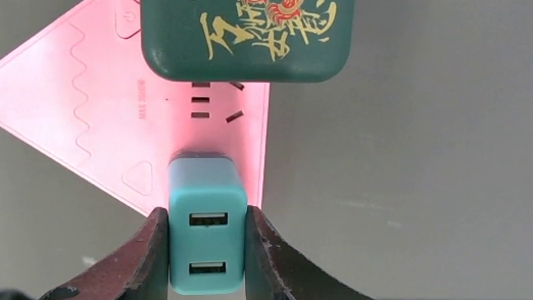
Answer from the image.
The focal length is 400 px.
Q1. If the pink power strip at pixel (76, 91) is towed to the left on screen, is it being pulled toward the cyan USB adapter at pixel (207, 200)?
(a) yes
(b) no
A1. b

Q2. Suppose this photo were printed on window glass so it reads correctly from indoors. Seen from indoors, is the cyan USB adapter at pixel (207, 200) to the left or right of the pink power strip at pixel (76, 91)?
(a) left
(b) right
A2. b

